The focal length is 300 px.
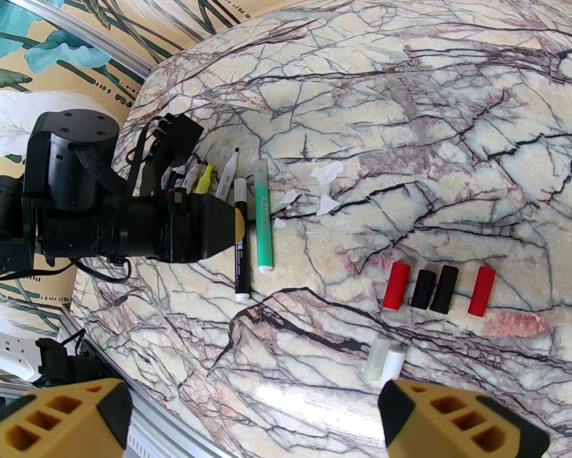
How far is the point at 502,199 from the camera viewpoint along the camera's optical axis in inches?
7.42

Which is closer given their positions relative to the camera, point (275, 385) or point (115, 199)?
point (115, 199)

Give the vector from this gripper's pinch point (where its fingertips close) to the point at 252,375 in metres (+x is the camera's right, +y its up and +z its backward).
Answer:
(-0.008, -0.099, -0.198)

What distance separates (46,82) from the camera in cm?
54.9

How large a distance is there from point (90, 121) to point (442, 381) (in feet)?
1.103

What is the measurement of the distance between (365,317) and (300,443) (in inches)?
5.51

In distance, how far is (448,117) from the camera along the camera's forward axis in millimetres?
235

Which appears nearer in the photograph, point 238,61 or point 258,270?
point 258,270

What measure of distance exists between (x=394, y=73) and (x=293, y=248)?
23.3 centimetres

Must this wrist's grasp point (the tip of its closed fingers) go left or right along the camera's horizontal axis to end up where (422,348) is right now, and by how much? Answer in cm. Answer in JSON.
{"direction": "right", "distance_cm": 13.1}

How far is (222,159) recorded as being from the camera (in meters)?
0.407

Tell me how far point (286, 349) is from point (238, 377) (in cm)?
6.7

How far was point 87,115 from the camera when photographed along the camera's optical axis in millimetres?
186

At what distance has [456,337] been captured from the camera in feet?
0.616

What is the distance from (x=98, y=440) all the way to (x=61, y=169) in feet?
0.569

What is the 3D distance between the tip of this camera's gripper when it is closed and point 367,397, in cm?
18.1

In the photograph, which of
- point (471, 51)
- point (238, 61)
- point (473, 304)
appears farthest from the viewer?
point (238, 61)

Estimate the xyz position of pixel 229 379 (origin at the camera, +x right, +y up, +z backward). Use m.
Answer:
(-0.031, -0.161, -0.302)

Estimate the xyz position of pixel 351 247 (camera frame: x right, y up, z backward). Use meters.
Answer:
(0.085, -0.014, -0.267)

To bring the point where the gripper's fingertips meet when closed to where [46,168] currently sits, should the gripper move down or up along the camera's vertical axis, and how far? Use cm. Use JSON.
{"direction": "up", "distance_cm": 9.4}

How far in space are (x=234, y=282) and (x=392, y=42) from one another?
0.358 m

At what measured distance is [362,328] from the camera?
0.787 ft

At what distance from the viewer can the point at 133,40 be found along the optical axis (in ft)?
2.128

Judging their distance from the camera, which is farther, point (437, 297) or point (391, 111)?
point (391, 111)

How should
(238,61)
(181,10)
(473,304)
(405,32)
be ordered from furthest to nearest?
1. (181,10)
2. (238,61)
3. (405,32)
4. (473,304)

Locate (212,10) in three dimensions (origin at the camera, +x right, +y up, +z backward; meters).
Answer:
(-0.100, 0.490, -0.519)

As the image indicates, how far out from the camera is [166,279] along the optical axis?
0.408 meters
